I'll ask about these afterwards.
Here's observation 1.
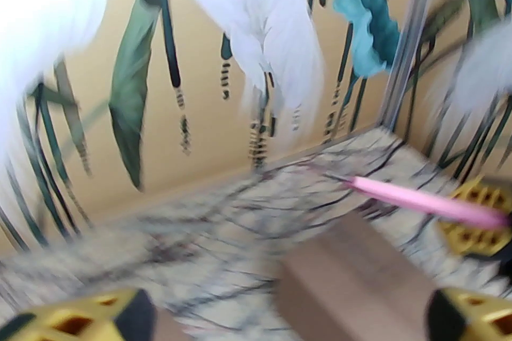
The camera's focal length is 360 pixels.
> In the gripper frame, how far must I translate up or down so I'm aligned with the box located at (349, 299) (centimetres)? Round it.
24 cm down
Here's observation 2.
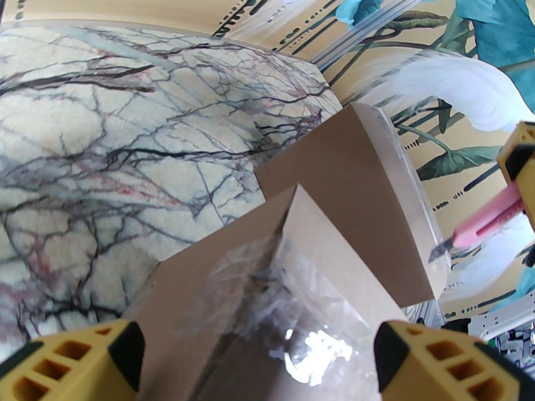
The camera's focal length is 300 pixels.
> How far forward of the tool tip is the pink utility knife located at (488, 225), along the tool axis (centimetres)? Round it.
About 4 cm
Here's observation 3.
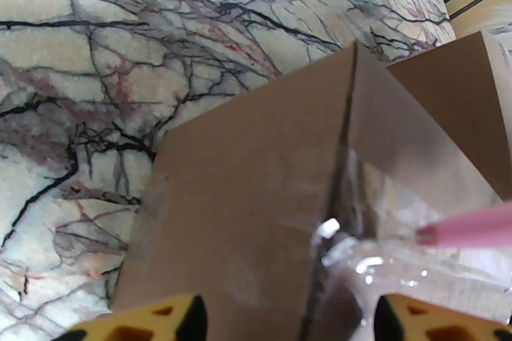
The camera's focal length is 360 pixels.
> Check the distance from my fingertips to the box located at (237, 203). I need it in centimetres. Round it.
About 5 cm
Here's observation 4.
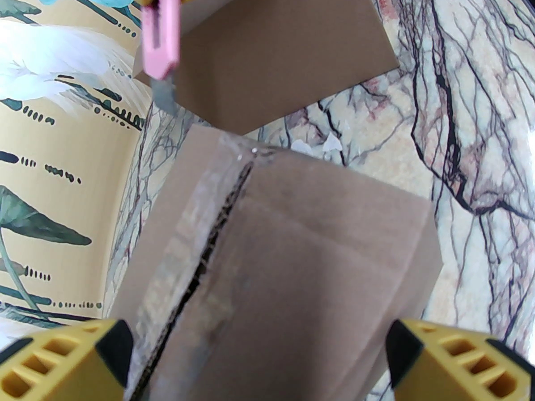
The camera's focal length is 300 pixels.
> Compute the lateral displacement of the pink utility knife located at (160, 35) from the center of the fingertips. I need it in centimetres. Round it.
4 cm to the left
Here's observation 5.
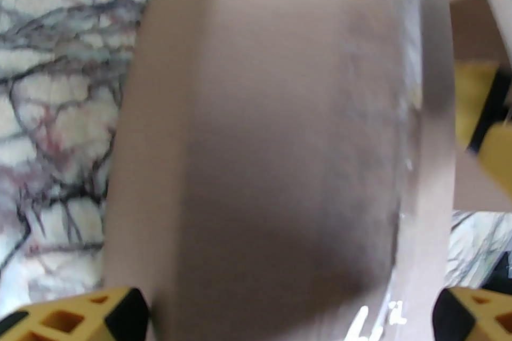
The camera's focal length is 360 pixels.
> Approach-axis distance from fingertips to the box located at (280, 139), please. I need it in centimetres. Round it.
About 3 cm
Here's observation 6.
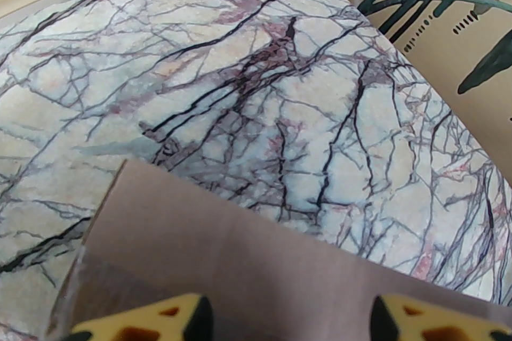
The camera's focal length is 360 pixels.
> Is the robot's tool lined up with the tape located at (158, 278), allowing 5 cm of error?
Yep
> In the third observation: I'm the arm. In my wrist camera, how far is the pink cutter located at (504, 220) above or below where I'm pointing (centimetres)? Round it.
4 cm up
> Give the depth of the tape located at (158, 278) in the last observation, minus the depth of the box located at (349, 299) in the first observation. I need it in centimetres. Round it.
-26 cm
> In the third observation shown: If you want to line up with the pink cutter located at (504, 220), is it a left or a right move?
Right
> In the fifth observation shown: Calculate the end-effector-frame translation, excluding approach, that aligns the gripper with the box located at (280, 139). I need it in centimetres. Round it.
0 cm to the right, 4 cm up
